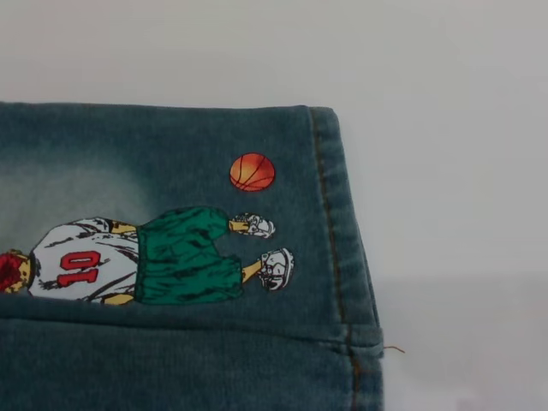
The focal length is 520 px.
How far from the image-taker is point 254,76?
358 mm

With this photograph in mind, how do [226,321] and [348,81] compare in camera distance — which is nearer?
[226,321]

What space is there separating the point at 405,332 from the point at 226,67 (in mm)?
214

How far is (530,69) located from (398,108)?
10.0 cm

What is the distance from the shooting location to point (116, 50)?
37.2 cm

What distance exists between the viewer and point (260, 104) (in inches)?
13.55

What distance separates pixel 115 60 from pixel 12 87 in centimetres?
7.0

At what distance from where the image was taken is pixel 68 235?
0.29 m

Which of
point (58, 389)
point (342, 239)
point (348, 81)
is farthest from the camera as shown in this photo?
point (348, 81)

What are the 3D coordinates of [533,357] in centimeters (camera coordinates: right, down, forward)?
(12.5, 7.4, 25.8)

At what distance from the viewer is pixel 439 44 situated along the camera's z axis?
37.3cm

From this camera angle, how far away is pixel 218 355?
24.8 cm

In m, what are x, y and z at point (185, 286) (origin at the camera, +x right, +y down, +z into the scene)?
(-0.050, 0.042, 0.275)

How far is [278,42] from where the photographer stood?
375mm

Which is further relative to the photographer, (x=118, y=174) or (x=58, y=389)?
(x=118, y=174)

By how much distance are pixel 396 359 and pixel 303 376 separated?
0.158 ft

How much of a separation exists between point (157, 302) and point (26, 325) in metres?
0.06

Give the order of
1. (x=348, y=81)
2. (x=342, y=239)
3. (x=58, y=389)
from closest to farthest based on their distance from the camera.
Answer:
(x=58, y=389) < (x=342, y=239) < (x=348, y=81)

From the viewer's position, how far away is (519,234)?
293 millimetres

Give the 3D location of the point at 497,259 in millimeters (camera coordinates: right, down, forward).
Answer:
(119, 29, 286)

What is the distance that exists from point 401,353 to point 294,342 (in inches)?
2.13

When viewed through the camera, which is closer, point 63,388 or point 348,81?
point 63,388

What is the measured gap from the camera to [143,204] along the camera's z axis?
0.992ft
